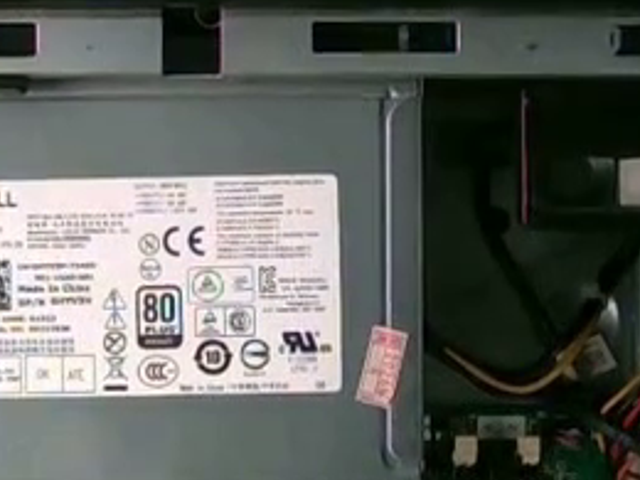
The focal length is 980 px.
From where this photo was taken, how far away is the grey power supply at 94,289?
Its depth is about 188 mm.
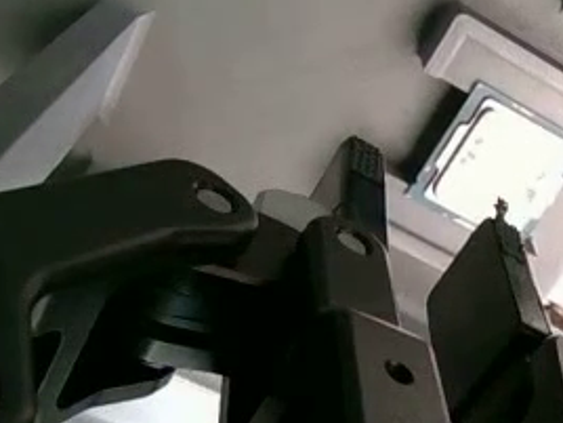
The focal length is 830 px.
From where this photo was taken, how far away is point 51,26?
Its depth is about 232 mm.
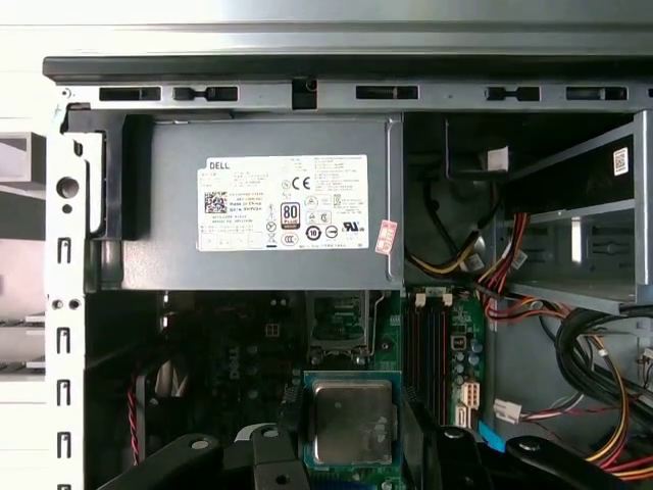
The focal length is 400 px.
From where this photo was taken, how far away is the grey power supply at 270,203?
Its depth is about 184 mm.
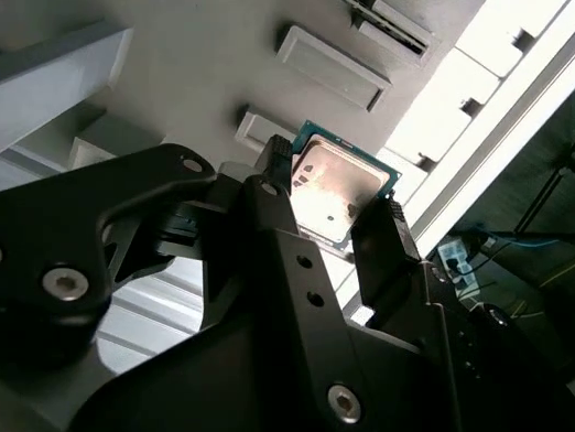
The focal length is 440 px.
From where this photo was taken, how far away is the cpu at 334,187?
Its depth is about 151 mm.
